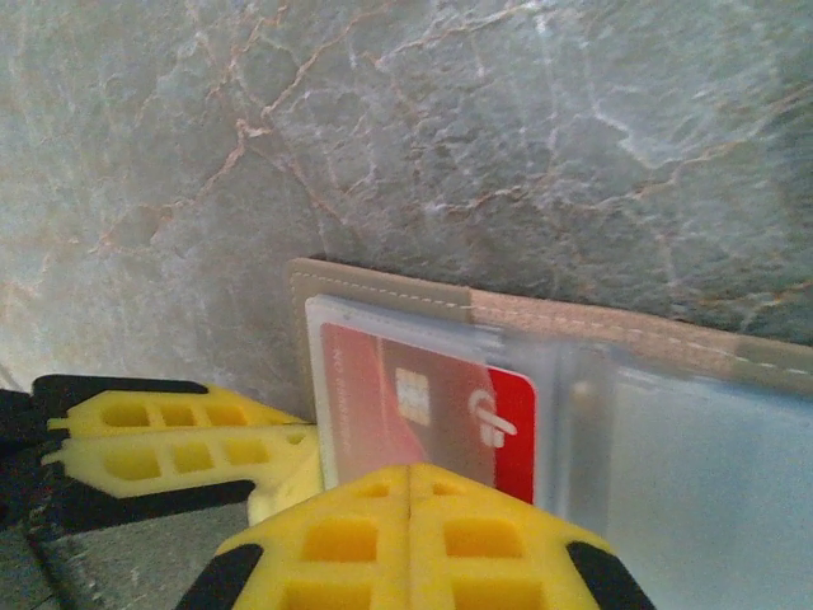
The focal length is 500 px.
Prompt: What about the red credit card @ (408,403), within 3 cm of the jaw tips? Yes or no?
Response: yes

